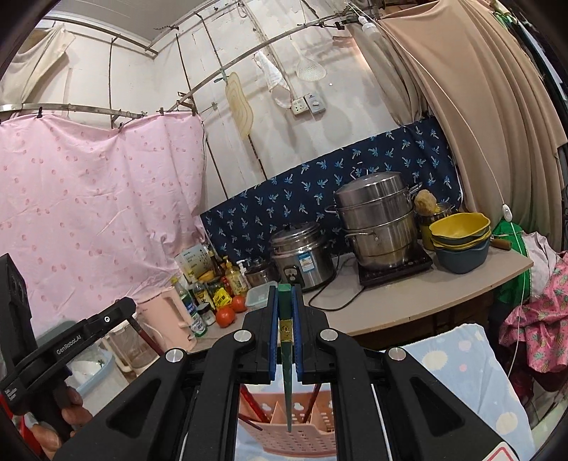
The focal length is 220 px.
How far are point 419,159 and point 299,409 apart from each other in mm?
1055

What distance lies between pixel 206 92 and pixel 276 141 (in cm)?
62.9

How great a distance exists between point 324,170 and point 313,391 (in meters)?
0.943

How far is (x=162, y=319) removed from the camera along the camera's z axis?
629mm

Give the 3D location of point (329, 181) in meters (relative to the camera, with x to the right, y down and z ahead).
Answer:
(0.212, -0.274, 1.024)

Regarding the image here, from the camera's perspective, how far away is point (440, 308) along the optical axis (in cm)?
46.8

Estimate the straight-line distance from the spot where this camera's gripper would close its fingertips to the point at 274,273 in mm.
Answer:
1010

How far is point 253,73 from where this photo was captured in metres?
1.059

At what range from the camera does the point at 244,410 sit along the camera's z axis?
281 mm

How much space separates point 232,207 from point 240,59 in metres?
0.861

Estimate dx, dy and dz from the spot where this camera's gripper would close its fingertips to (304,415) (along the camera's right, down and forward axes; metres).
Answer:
(0.032, 0.266, 0.157)

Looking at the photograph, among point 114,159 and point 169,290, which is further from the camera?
point 114,159

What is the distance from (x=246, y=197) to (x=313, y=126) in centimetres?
53.6

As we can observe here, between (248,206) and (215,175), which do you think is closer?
(248,206)

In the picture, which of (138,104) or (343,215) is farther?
(138,104)

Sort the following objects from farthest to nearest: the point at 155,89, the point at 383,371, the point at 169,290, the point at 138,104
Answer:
1. the point at 155,89
2. the point at 138,104
3. the point at 169,290
4. the point at 383,371

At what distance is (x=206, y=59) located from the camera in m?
1.088

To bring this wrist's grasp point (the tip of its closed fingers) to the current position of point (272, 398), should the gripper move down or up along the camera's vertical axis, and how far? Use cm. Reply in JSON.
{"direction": "down", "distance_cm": 22.4}

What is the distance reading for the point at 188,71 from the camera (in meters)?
1.141

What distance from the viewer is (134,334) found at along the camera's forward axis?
2.063 ft

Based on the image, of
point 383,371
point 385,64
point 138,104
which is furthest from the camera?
point 138,104

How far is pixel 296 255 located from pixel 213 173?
31.92 inches

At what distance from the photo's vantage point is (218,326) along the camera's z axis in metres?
0.864

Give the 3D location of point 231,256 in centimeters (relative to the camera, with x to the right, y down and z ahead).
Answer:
(-32.7, 10.9, 131.5)

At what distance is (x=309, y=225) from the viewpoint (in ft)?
2.986

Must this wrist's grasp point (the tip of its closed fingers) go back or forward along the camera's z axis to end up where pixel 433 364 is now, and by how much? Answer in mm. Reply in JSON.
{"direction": "forward", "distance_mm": 206}

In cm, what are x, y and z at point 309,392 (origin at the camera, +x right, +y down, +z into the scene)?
(3.5, 23.2, 27.2)
